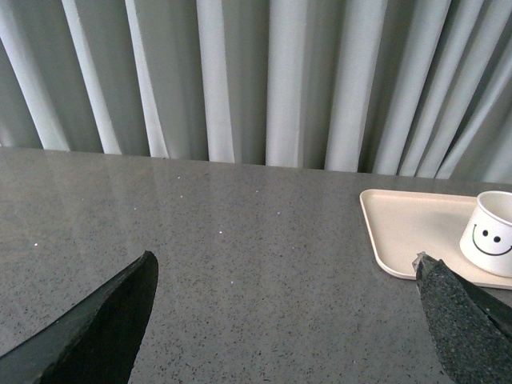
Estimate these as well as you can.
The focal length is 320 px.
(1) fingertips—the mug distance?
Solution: About 42 cm.
